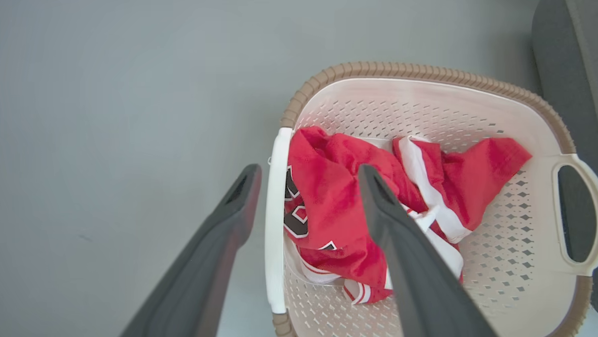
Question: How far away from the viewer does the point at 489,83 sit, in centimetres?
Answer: 20.4 centimetres

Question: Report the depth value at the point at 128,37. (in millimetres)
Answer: 272 millimetres

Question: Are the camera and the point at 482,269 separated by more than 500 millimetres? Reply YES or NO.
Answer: NO

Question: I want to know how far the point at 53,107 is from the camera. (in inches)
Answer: 9.9 inches

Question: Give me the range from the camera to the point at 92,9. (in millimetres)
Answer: 265 millimetres

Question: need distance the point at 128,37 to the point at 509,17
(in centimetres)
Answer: 60.6 centimetres

